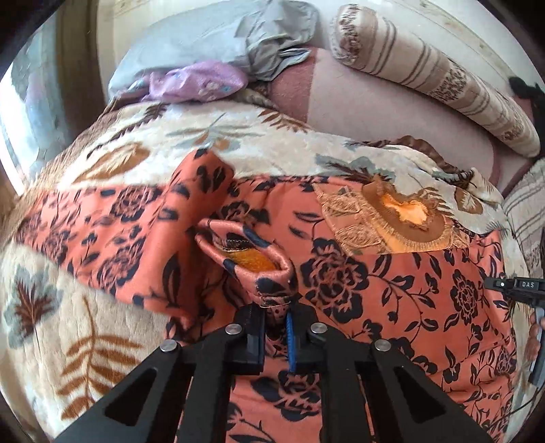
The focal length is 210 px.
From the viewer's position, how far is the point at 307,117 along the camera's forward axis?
42.1 centimetres

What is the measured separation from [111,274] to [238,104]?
1.359ft

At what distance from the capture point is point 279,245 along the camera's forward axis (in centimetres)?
20.3

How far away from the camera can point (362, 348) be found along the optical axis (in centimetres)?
6.8

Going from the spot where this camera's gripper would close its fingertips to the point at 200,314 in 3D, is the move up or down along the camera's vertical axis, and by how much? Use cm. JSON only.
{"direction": "down", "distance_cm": 2.9}

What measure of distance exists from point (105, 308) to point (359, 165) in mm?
410

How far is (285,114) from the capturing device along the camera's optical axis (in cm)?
43.1

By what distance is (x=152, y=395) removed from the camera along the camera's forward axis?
1.63 inches

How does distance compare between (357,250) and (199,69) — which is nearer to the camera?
(357,250)

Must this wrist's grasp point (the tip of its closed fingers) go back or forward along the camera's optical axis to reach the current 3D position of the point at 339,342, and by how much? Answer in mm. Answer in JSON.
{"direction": "back", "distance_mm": 60}

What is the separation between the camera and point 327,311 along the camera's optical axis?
0.545ft

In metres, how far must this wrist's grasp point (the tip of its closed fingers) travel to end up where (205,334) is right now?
0.07

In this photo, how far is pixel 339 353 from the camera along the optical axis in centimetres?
6.4

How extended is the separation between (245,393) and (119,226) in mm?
210

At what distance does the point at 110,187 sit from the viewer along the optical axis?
0.747 ft

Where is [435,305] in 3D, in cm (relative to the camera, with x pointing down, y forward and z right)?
(7.6, 16.5, 17.7)

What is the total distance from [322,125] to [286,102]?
10.0 cm

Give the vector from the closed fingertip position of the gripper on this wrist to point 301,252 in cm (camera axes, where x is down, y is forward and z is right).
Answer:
(-1.7, 7.0, 2.9)

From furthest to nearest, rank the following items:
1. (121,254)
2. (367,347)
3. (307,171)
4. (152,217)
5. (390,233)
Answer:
(307,171) > (390,233) > (152,217) > (121,254) > (367,347)

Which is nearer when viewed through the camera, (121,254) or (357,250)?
(121,254)

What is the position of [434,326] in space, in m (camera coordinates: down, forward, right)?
(0.095, 0.152, 0.168)

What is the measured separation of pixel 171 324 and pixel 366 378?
0.13 meters

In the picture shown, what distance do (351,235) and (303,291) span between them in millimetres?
87

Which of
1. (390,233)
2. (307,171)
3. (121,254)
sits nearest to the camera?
(121,254)

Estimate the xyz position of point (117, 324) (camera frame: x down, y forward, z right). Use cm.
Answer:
(7.9, 13.3, -13.5)

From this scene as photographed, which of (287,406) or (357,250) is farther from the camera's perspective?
(357,250)

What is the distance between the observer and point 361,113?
0.39 meters
